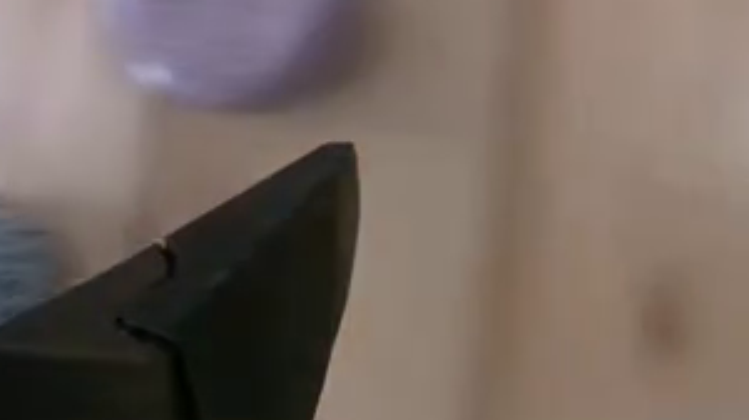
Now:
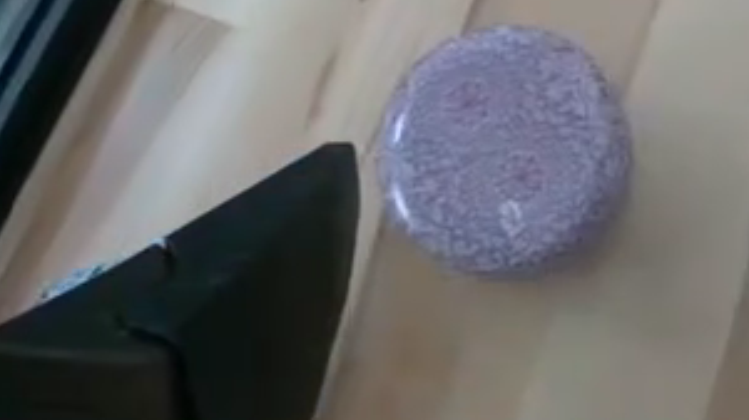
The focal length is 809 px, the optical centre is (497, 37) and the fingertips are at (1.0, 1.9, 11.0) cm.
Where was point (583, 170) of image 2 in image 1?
out of view
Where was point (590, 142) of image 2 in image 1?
out of view
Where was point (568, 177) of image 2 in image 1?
[300, 3]
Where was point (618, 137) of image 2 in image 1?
out of view
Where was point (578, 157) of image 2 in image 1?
out of view
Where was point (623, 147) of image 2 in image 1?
out of view
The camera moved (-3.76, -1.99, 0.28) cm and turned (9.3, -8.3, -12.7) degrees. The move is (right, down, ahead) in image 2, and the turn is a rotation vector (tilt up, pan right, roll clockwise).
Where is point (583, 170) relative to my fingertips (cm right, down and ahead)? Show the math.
Same point in image 1: out of view, so can't triangulate
Depth: about 18.3 cm
Right of the camera = (x - centre x) * depth / focal length = (583 - 497) * 18.3 / 809 = 1.9 cm
Down from the camera = (y - centre y) * depth / focal length = (170 - 37) * 18.3 / 809 = 3.0 cm
Offset = (right, down, depth) - fingertips = (1.9, 3.0, 18.3) - (1.0, 1.9, 11.0) = (0.9, 1.1, 7.3) cm
Would closing now pinch that exact spot? no
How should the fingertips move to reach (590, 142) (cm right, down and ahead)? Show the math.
Same point in image 1: out of view, so can't triangulate
Depth: about 18.5 cm
Right of the camera = (x - centre x) * depth / focal length = (590 - 497) * 18.5 / 809 = 2.1 cm
Down from the camera = (y - centre y) * depth / focal length = (142 - 37) * 18.5 / 809 = 2.4 cm
Offset = (right, down, depth) - fingertips = (2.1, 2.4, 18.5) - (1.0, 1.9, 11.0) = (1.1, 0.5, 7.5) cm
Would closing now pinch that exact spot? no
